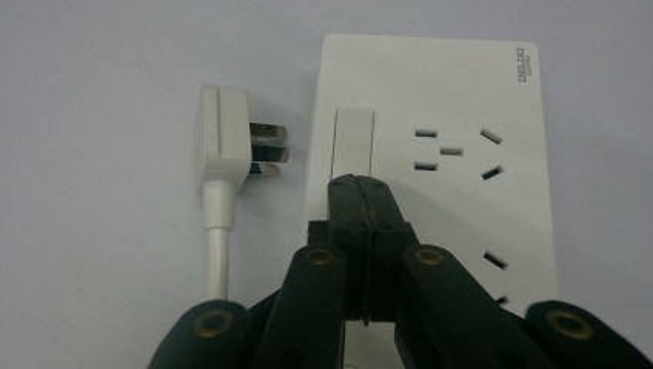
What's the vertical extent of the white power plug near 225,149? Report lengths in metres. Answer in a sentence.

It's 0.036 m tall.

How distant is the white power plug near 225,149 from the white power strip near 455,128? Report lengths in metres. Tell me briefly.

Roughly 0.081 m in a straight line.

